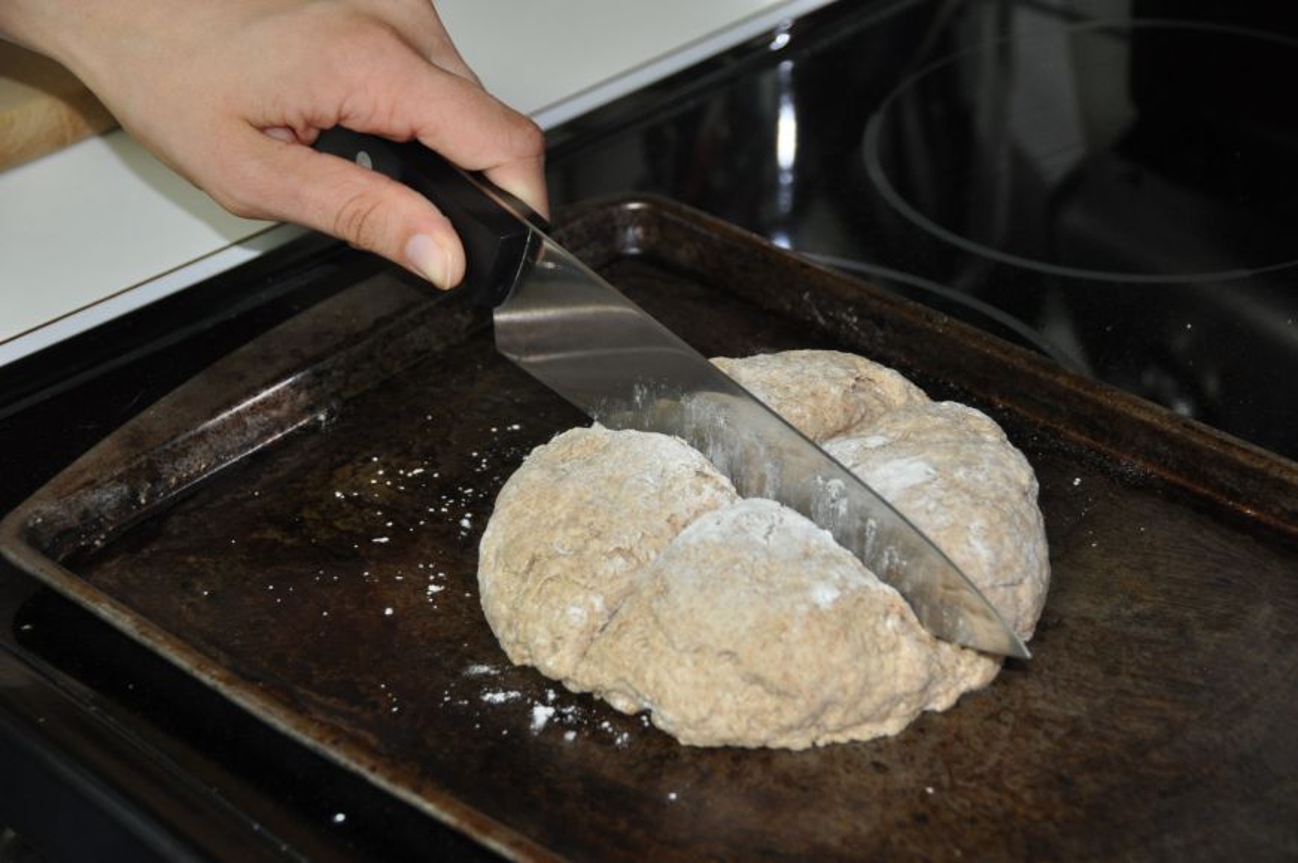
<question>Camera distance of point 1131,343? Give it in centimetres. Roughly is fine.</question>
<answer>87</answer>
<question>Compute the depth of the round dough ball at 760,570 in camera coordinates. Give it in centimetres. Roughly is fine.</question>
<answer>72</answer>
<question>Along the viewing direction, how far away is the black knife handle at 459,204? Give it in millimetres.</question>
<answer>783</answer>
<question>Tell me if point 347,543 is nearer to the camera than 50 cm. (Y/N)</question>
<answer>N.</answer>
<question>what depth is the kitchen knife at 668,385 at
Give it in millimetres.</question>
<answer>787</answer>
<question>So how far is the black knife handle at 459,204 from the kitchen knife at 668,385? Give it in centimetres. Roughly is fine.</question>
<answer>10</answer>
